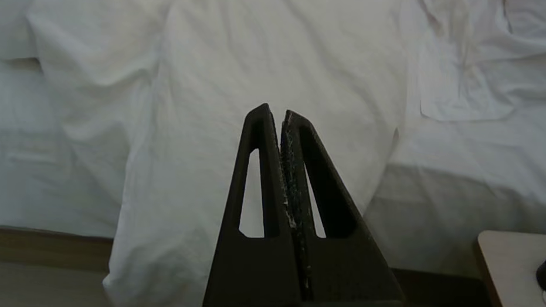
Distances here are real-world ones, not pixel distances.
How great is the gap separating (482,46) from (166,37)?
18.19 inches

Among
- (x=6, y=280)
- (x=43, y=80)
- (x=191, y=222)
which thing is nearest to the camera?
(x=191, y=222)

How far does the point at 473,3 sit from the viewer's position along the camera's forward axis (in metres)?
0.63

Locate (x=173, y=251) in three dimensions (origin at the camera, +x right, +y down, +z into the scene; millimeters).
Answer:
(-113, 110, 425)

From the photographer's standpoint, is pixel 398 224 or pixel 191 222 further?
pixel 398 224

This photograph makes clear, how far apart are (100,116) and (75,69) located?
0.230ft

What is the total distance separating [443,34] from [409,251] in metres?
0.37

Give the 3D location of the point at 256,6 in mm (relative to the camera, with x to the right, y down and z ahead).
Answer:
(-24, -205, 520)

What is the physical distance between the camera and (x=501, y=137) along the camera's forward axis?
53.8cm

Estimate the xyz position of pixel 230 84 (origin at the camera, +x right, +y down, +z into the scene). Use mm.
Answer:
(-54, -86, 464)

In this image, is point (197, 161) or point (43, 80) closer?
point (197, 161)

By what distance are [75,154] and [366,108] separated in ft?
1.34

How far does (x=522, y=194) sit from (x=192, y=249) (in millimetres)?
434

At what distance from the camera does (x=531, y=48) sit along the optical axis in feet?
1.76

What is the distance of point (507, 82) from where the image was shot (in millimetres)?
558

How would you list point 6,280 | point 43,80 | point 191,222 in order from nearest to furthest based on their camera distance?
1. point 191,222
2. point 43,80
3. point 6,280

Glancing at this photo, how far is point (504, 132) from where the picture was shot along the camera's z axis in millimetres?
541

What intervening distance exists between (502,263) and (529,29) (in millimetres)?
326

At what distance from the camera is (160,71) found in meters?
0.47

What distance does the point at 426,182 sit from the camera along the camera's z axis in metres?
0.53

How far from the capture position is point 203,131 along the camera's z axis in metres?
0.45

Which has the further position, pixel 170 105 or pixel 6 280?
pixel 6 280

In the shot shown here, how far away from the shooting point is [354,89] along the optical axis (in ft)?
1.52
